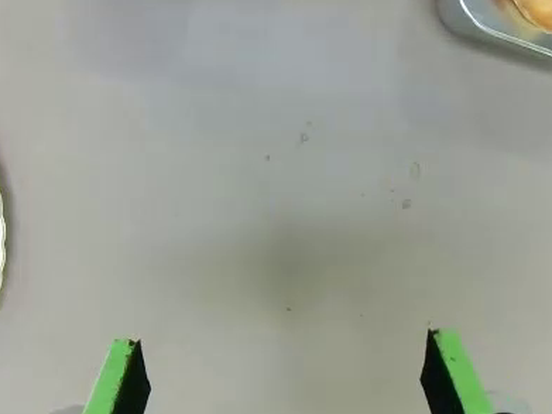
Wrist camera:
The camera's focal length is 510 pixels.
What is the depth value of pixel x=542, y=321? Roughly 35.6 cm
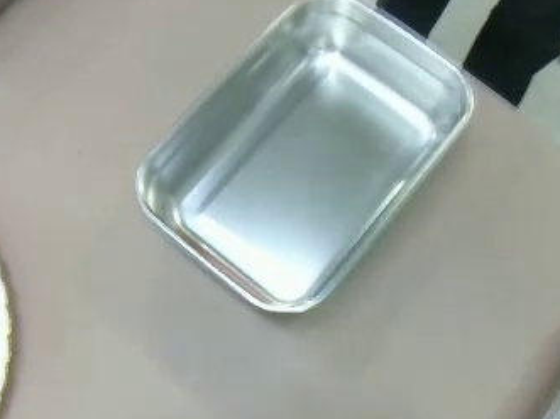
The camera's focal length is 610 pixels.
What is the depth value of pixel x=241, y=266? Roughly 37.0 cm
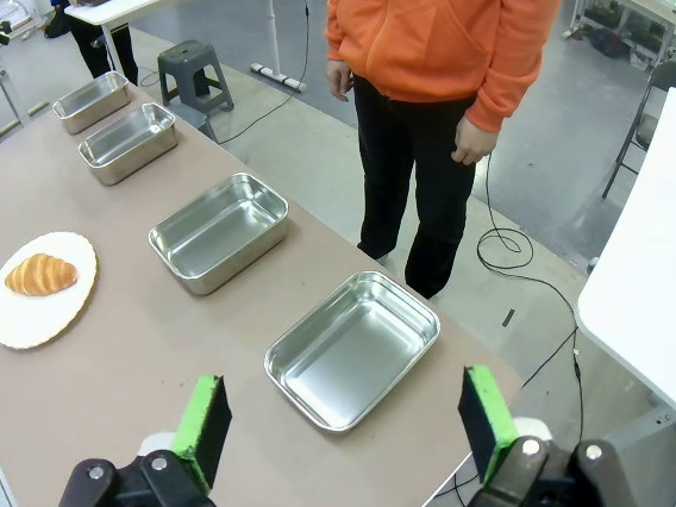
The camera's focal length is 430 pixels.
What is the depth value of pixel x=433, y=216? Roughly 117.4 cm
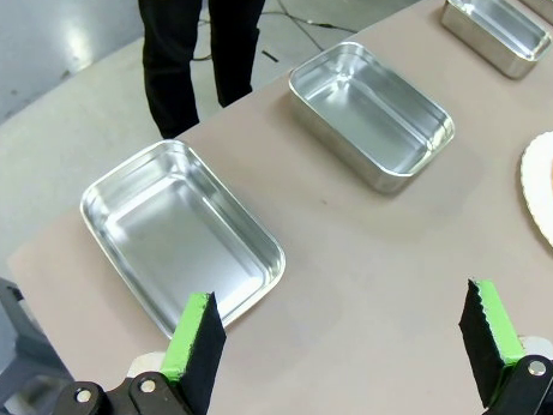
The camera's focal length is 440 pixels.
What is the depth value of pixel x=49, y=107? Roughly 157.1 cm
